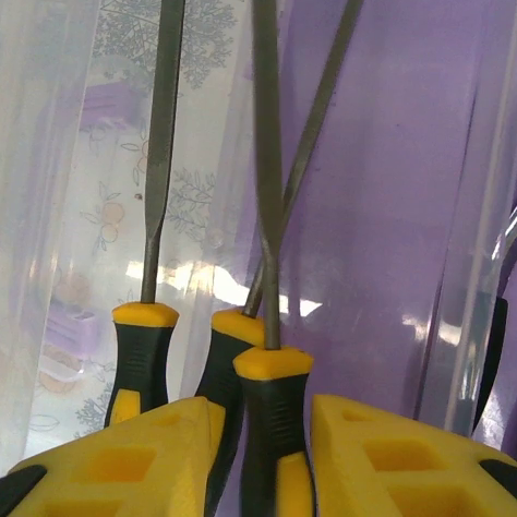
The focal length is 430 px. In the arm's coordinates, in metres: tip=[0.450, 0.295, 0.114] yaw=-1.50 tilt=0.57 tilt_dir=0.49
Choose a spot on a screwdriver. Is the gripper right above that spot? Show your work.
Screwdriver: at (145, 323)
Where the gripper would land: (261, 417)
Offset right in the image: about -0.034 m
Offset up in the image: about 0.019 m
Image right, in the arm's axes = (cos(yaw), sin(yaw)) = (cos(-1.50), sin(-1.50)) = (0.071, -0.997)
Image up, in the arm's axes = (-sin(yaw), cos(yaw)) = (0.997, 0.071)
Move = offset right * image right + offset up * image up = -0.034 * (0.071, -0.997) + 0.019 * (0.997, 0.071) = (0.017, 0.035) m
Target = tip + move = (0.450, 0.295) + (0.017, 0.035) = (0.467, 0.330) m
Distance to move = sqrt(0.017^2 + 0.035^2) = 0.039 m
Lined up (within 0.02 m)? 0.039 >= 0.02, so no
